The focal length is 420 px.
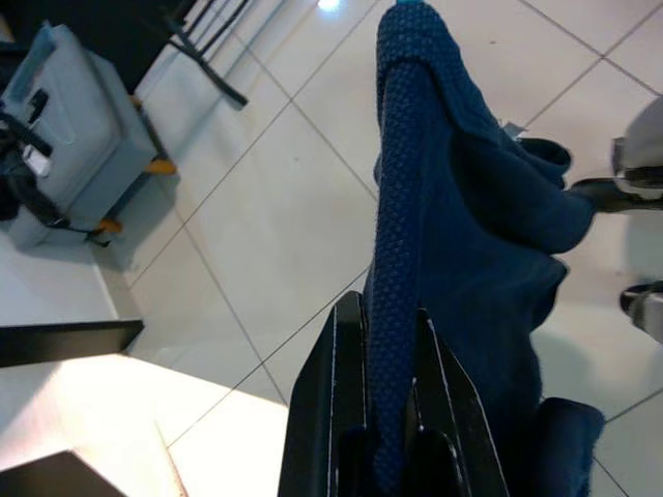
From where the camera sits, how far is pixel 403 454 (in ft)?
0.220

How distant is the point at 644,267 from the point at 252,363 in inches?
36.83

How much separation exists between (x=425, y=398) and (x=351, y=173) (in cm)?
104.5

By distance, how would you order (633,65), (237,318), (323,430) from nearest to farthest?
(323,430)
(633,65)
(237,318)

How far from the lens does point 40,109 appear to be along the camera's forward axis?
1135 mm

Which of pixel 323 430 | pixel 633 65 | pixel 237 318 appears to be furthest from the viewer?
pixel 237 318

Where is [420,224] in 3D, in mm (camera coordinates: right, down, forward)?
(15, -4, 74)

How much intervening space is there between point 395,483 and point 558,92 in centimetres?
105.0

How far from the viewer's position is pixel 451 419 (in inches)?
2.54

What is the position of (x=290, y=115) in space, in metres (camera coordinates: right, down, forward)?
(-0.124, -0.372, 1.181)

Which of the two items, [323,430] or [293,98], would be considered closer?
[323,430]

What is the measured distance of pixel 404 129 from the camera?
7.0 centimetres

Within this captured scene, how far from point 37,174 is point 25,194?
0.196 feet

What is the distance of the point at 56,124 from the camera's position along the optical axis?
3.622 ft

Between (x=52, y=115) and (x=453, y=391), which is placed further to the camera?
(x=52, y=115)

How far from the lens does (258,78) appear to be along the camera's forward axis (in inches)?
48.78

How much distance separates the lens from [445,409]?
0.066m

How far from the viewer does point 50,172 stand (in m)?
1.094

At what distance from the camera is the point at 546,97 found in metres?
0.925

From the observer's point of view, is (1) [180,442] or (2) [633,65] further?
(1) [180,442]

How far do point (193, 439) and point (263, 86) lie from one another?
3.427 feet

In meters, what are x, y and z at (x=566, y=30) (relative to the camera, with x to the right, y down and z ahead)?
(0.515, -0.484, 0.928)

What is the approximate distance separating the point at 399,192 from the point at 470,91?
4.0 cm
